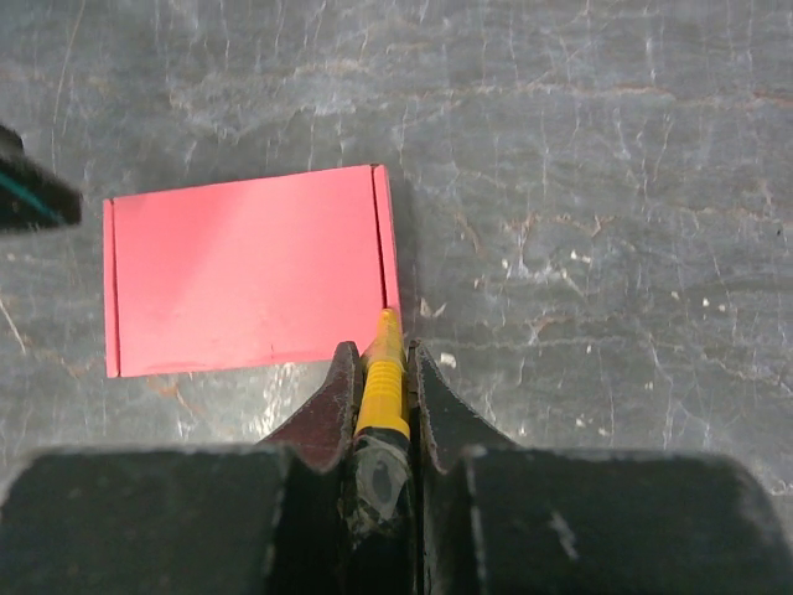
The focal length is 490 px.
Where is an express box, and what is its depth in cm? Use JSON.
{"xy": [242, 267], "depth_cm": 20.6}
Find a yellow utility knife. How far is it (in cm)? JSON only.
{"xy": [384, 379], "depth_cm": 11.0}
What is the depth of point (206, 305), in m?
0.206
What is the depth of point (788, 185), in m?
0.215
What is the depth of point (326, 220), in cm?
20.5
